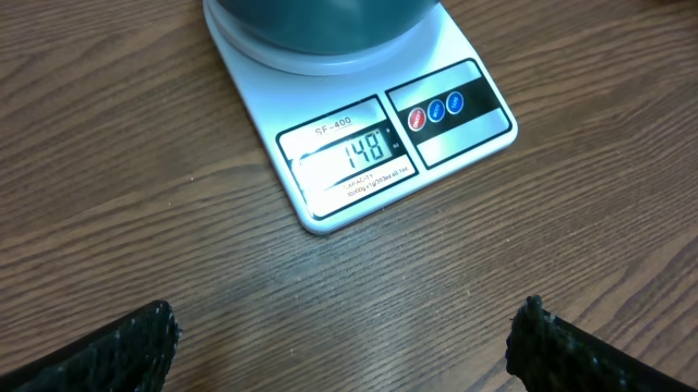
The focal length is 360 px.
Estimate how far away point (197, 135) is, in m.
0.221
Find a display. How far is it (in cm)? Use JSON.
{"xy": [343, 159], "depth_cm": 20.5}
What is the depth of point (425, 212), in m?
0.218
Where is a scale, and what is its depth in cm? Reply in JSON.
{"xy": [378, 118], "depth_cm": 21.4}
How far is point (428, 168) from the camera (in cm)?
21.2
